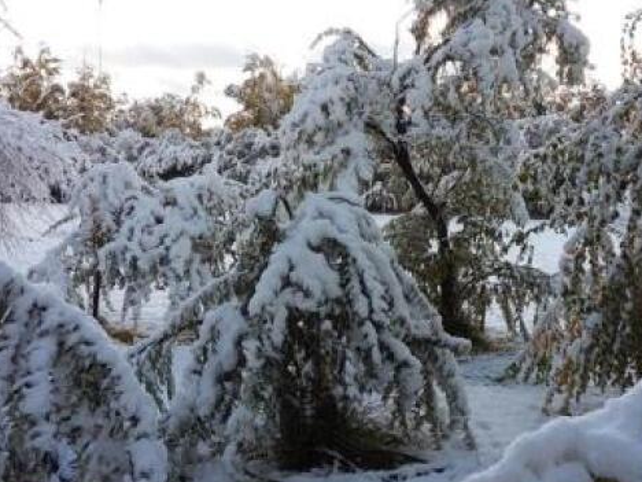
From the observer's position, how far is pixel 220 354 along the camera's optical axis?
492 centimetres

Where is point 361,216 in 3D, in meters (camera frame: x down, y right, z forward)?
(-0.15, 0.24, 5.45)

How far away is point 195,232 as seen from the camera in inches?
348

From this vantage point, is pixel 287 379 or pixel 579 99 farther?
pixel 579 99

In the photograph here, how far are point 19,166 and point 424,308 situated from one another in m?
5.04

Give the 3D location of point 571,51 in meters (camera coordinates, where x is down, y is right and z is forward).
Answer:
(-1.83, 2.42, 8.80)

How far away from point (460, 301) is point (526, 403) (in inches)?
108

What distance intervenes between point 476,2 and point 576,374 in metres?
4.59

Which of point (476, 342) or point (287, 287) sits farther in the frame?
point (476, 342)

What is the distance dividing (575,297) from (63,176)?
20.8ft

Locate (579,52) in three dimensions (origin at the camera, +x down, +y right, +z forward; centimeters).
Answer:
(-181, 249, 874)

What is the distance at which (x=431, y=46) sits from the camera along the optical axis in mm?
9044

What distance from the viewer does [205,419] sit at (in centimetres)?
487

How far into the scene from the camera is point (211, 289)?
5347 millimetres

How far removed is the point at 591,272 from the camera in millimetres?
5263

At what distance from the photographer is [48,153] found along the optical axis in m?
9.37

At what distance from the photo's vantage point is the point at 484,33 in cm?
830

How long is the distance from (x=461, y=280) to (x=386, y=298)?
4.33 m

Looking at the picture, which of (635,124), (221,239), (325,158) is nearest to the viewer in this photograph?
(635,124)

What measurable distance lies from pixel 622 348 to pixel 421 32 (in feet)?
16.9

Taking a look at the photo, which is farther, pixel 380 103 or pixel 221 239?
pixel 380 103

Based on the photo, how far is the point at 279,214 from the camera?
6402mm

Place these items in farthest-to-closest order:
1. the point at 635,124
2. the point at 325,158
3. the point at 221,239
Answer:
the point at 325,158 > the point at 221,239 > the point at 635,124
